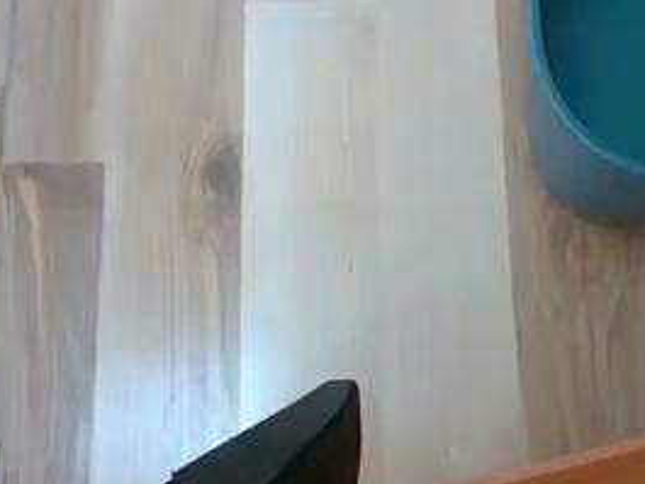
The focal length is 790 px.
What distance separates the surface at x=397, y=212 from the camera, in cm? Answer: ~26.5 centimeters.
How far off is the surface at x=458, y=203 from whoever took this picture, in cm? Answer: ~26.5 centimeters.
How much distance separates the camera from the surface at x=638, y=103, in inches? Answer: ~10.5 inches.
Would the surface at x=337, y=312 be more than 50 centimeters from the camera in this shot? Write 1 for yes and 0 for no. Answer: 0
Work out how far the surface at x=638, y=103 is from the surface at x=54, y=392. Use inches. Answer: ~8.4 inches.
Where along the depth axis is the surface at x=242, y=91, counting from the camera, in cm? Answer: ~28.0 centimeters.
